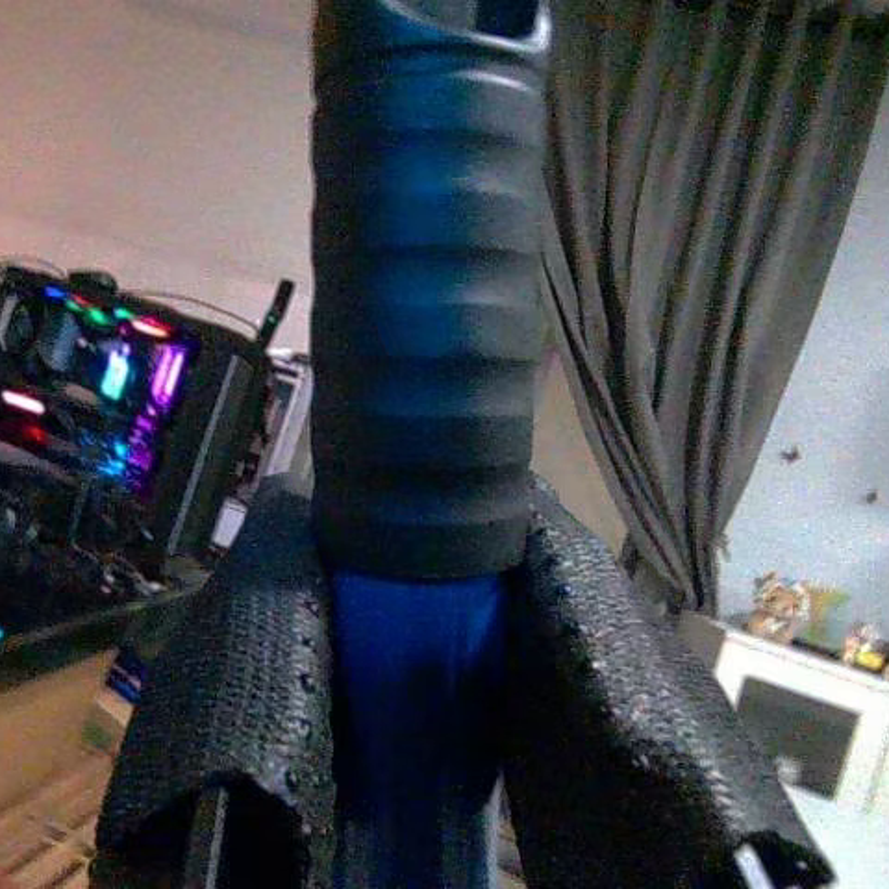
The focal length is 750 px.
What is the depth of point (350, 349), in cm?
6.7
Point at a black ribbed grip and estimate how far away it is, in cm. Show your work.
Position in the image: (428, 106)
Edge pixels: (316, 286), (537, 290)
Apparent size = √((537 - 316)² + (290 - 286)²) = 221 px
Real size ≈ 2.0 cm
Depth = focal length · real size / apparent size = 750 · 2.0 / 221 = 6.8 cm
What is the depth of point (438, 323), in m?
0.064
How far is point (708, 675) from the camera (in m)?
0.062
